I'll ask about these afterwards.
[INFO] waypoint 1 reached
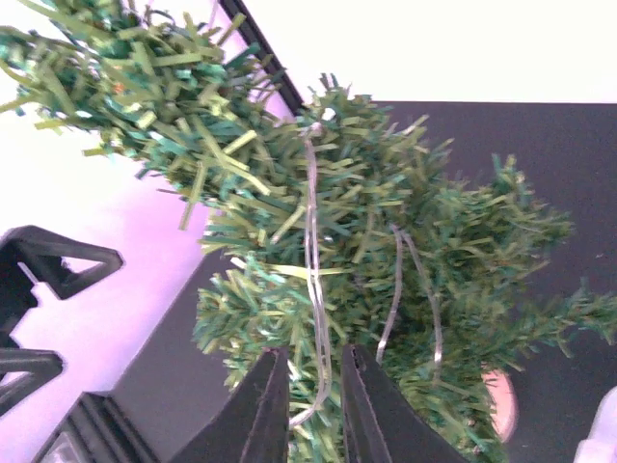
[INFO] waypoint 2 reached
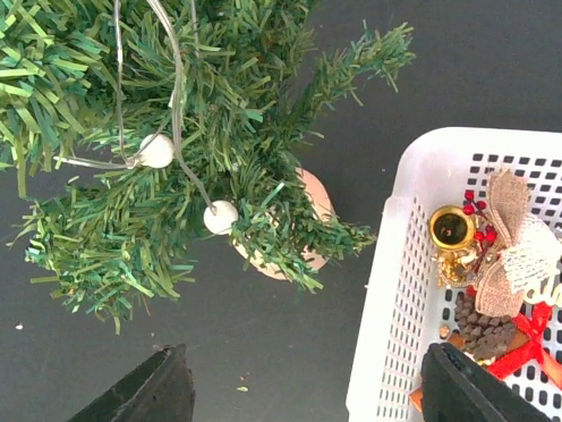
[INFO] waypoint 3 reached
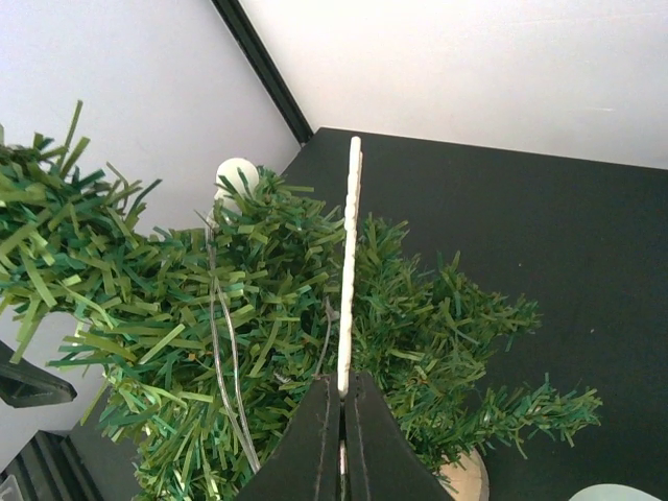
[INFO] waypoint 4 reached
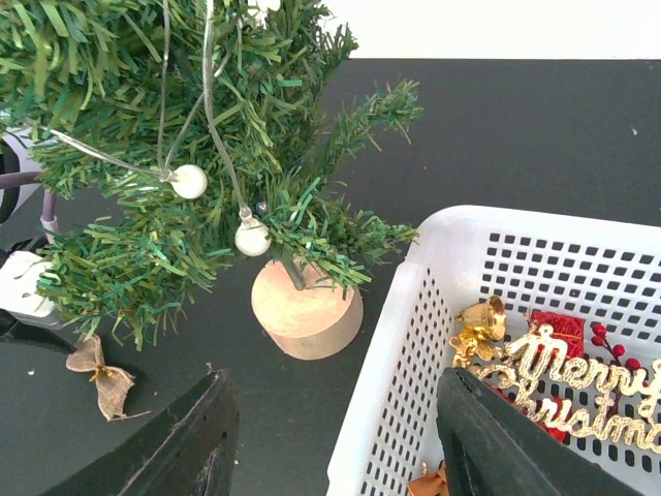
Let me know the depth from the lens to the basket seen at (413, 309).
268 millimetres
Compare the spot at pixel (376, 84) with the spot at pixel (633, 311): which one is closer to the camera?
The spot at pixel (633, 311)
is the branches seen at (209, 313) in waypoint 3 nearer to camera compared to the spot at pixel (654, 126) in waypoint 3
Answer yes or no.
Yes
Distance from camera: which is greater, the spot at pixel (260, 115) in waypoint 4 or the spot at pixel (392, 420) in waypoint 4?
The spot at pixel (392, 420) in waypoint 4
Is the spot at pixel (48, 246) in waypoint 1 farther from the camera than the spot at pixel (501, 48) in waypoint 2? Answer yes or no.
No
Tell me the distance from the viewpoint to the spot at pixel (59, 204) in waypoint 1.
596 millimetres
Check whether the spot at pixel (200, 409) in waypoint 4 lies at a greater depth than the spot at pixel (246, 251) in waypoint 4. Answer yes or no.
No
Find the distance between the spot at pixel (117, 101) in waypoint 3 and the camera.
631 millimetres
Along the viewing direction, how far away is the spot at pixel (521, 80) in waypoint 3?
501 millimetres
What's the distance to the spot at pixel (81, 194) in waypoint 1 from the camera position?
615 millimetres
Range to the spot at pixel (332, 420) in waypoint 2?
360 millimetres
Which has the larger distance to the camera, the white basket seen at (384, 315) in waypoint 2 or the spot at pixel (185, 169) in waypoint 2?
The white basket seen at (384, 315) in waypoint 2
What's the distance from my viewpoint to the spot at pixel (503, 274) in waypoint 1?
153 millimetres
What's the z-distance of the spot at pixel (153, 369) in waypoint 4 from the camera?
396 millimetres
